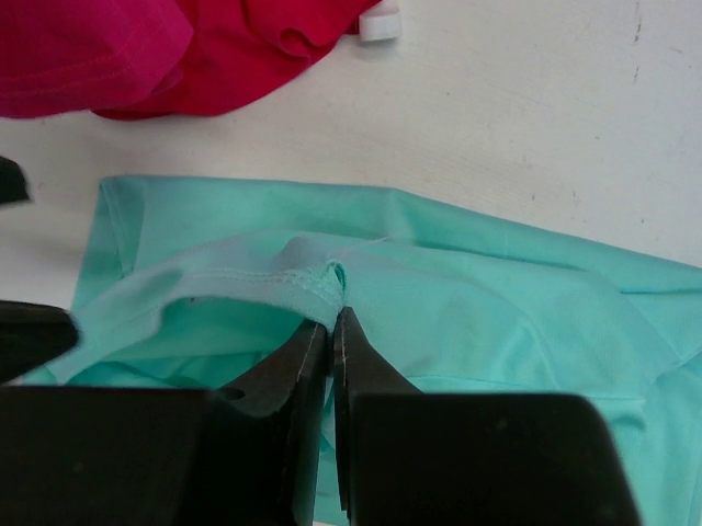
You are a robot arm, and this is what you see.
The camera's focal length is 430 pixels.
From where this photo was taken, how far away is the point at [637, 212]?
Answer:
31 cm
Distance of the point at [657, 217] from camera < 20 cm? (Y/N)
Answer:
N
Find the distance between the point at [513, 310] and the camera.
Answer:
25 cm
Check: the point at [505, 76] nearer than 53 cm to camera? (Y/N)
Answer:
Y
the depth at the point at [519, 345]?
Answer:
25 cm
